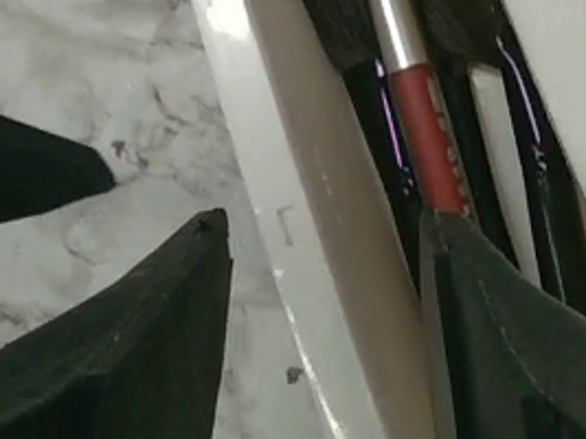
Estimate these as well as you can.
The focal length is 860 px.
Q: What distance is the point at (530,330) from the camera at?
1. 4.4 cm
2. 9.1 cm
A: 2
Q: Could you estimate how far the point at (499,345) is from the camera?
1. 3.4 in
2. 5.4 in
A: 1
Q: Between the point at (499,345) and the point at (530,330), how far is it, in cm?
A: 0.6 cm.
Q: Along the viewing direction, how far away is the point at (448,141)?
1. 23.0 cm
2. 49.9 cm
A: 1
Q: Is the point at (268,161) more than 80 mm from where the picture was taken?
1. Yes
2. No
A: 1
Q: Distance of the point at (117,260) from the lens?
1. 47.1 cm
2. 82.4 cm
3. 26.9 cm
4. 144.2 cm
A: 1
